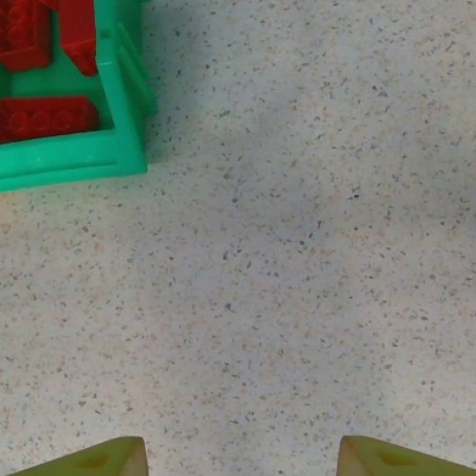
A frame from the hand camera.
In the camera image, which side of the red plastic brick at <22, 20>, right or left, is the one nearer the gripper?
Answer: right
If the robot grabbed at the view's centre and missed the red plastic brick at <22, 20>, on which side of the red plastic brick at <22, 20> did that attempt land, right or left?
Answer: right
